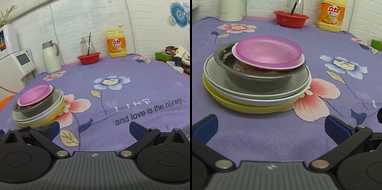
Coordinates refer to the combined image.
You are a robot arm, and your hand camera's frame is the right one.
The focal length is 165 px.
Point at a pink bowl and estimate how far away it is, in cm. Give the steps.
Location: (268, 53)
Opposite edges: (232, 47), (303, 56)
Apparent size = √((303 − 232)² + (56 − 47)²) = 72 px
Real size ≈ 10.8 cm
Distance = focal length × real size / apparent size = 165 × 10.8 / 72 = 24.8 cm
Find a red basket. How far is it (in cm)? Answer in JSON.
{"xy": [291, 18], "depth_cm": 71.8}
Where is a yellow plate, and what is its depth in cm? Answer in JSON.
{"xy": [246, 106], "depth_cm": 20.4}
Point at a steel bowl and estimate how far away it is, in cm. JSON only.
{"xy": [254, 82], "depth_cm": 20.8}
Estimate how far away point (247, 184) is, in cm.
4.8
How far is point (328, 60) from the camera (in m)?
0.435
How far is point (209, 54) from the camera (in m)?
0.370
